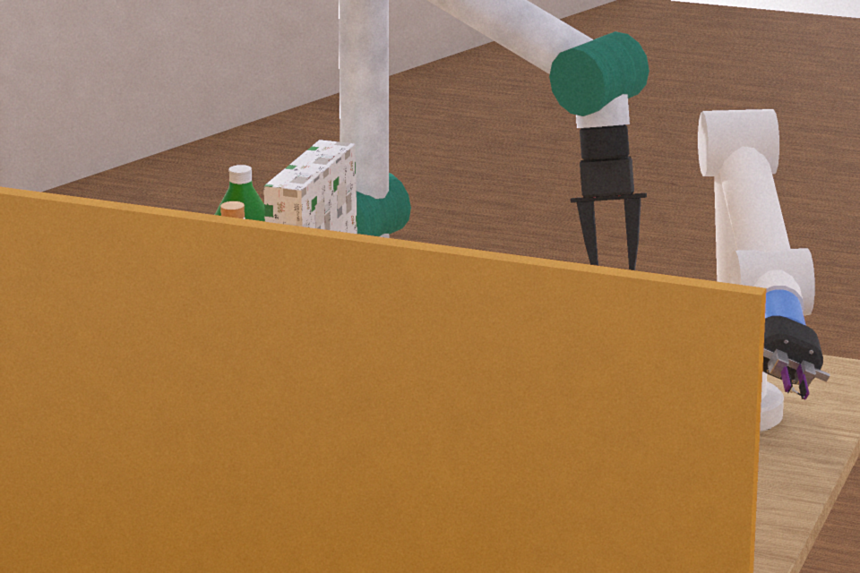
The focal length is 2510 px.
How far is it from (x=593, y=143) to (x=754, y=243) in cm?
27.0

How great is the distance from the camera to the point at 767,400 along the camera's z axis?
130.67 inches

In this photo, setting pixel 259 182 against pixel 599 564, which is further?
pixel 259 182

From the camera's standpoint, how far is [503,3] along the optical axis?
3.364 metres

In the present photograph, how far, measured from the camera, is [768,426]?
3309 millimetres

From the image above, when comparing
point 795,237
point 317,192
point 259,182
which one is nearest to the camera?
point 317,192

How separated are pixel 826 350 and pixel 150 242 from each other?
110.20 inches

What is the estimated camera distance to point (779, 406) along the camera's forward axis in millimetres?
3318

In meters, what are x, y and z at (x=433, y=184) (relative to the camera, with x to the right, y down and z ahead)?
(0.008, -0.256, 6.331)

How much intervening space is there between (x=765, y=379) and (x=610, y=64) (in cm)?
46.4

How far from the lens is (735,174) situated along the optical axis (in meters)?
3.251

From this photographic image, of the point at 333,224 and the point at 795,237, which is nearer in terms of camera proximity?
the point at 333,224

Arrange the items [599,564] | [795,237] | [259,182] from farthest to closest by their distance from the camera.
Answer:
[259,182] → [795,237] → [599,564]

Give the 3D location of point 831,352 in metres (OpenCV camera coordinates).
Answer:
(0.856, 0.140, 5.350)

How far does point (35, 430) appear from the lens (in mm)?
2975

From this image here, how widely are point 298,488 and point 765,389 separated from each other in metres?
0.759

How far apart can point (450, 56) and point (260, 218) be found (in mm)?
4023

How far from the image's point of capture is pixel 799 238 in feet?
19.568

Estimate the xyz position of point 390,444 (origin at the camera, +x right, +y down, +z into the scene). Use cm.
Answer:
(-4.4, 17.6, 280.0)

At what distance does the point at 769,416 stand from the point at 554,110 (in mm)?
3623

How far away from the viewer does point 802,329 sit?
119.69 inches

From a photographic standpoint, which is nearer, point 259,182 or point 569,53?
point 569,53

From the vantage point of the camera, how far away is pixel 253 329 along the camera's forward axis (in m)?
2.810
